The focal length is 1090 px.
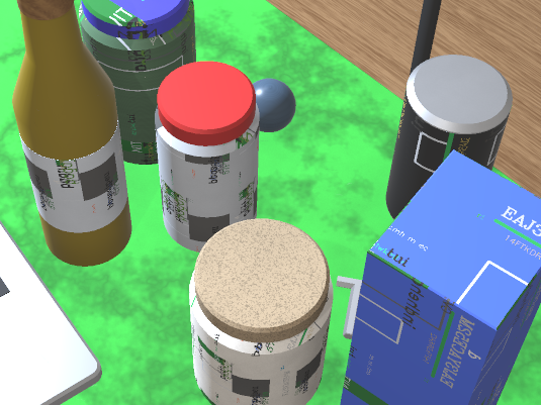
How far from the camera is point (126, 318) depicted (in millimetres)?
710

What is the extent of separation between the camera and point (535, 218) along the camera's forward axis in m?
0.510

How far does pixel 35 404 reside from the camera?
0.659m

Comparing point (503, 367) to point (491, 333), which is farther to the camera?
point (503, 367)

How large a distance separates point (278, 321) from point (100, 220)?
6.67 inches

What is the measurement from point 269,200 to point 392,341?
25.1cm

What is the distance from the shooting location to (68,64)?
0.599 metres

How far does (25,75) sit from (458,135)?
0.258 meters

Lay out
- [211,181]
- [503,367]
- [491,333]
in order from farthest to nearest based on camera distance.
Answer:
[211,181] → [503,367] → [491,333]

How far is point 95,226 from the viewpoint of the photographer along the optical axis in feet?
2.294

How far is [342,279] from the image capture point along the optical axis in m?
0.724

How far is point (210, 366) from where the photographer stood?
628 millimetres

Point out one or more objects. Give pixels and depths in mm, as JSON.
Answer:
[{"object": "bottle", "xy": [68, 123], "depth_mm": 619}, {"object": "hex key", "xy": [352, 303], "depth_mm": 713}, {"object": "jar", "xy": [138, 37], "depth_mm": 681}]

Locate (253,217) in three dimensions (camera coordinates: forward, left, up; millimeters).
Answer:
(736, 12, -10)

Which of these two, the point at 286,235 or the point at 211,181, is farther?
the point at 211,181

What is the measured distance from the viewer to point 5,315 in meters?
0.695

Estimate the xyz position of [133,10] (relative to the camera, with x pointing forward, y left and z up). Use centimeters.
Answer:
(67.8, 8.5, 12.0)

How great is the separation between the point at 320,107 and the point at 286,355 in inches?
10.84
